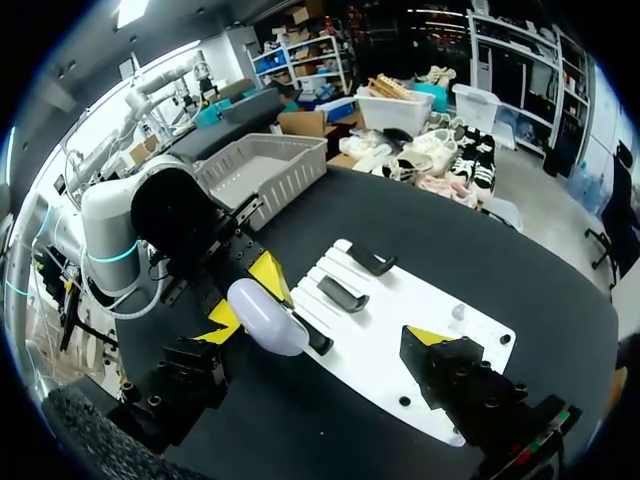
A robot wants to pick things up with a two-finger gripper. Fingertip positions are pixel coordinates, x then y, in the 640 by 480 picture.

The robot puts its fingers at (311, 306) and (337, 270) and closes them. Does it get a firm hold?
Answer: Yes

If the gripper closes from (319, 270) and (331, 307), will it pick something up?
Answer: No

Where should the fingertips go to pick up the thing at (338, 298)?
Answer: [[333, 314], [353, 287]]

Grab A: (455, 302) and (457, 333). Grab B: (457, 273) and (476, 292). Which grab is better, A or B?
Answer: A

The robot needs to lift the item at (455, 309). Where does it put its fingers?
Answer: [[443, 307], [462, 328]]

